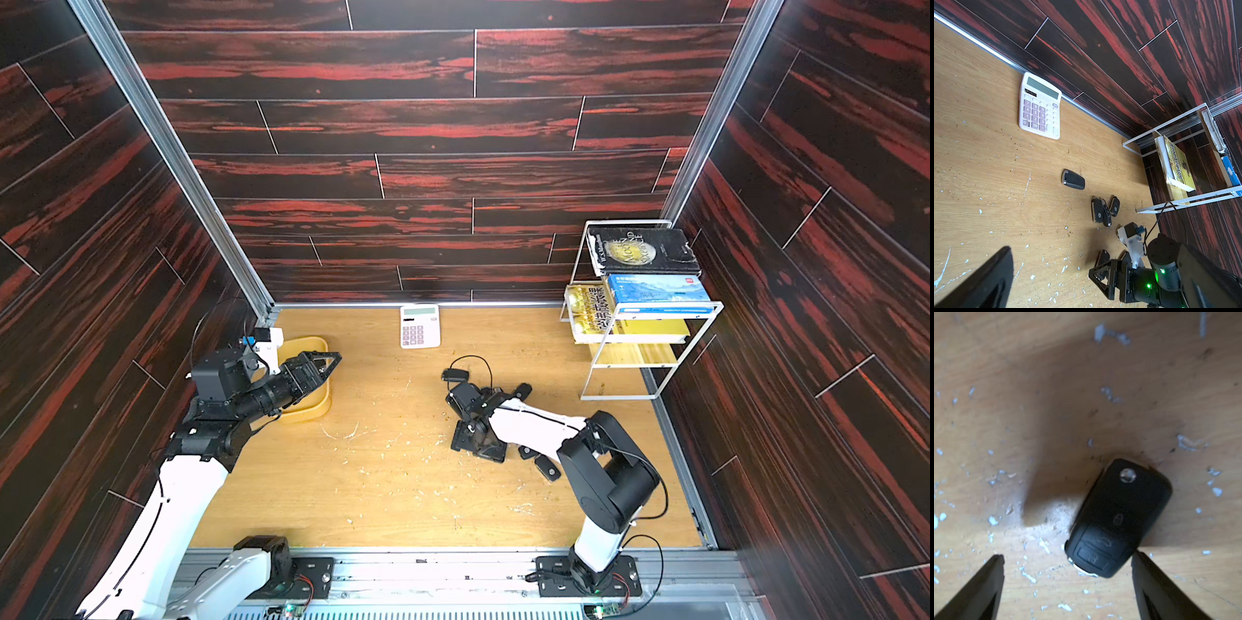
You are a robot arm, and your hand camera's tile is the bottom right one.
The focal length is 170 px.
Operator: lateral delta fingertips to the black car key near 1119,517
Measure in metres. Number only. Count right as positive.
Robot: 0.026
